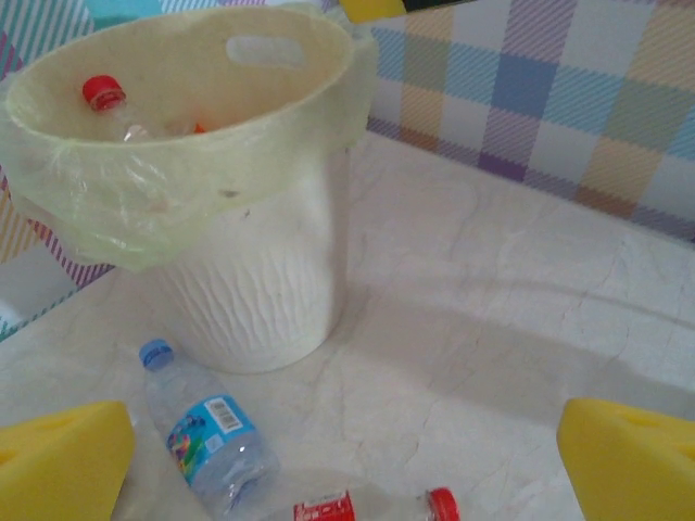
Tell me the distance from the viewpoint to the thin pale liner near [76, 207].
A) 55.3 cm
B) 26.0 cm
-> B) 26.0 cm
From the camera's point of view, is the spot at [381, 174] more than 49 cm away?
A) No
B) Yes
-> B) Yes
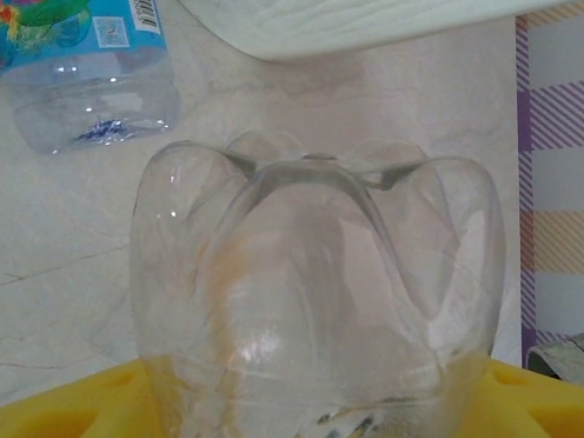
Tell me the distance from the viewpoint to the spot at [78, 145].
A) 11.3 cm
B) 21.1 cm
-> B) 21.1 cm
From the camera's point of view, is the spot at [83, 227] more than 10 cm away?
A) No
B) Yes
-> B) Yes
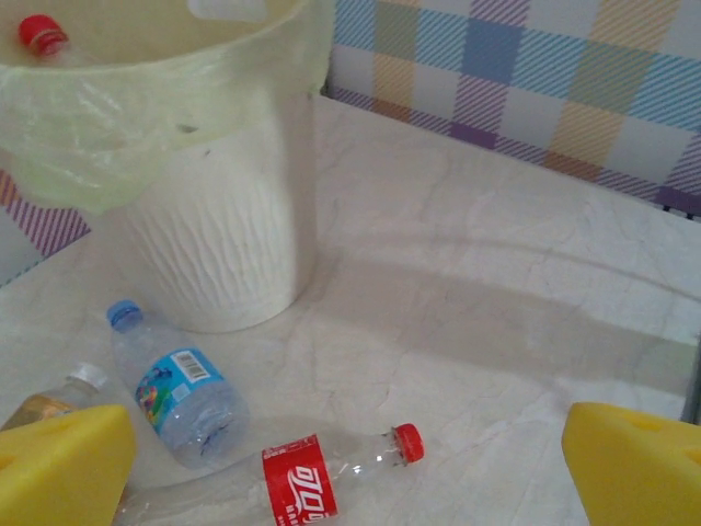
Tell me the distance from the viewpoint to the red-labelled bottle near [301, 477].
A) 11.6 cm
B) 31.5 cm
C) 19.1 cm
D) 52.0 cm
-> B) 31.5 cm
From the camera's point of view, is the spot at [682, 132] more than 30 cm away?
A) No
B) Yes
-> B) Yes
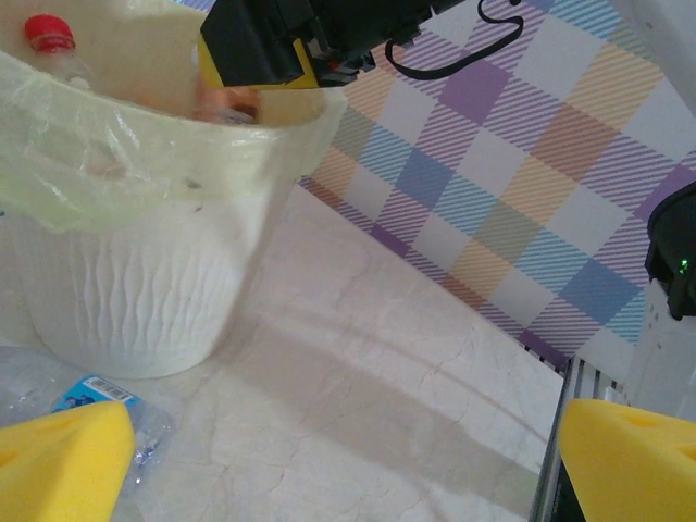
Tell me the distance from the viewpoint to the table near [359, 381].
A) 116.9 cm
B) 53.7 cm
C) 79.3 cm
-> B) 53.7 cm
From the camera's point of view, is the translucent liner near [98, 163] more than 40 cm away?
A) Yes
B) No
-> B) No
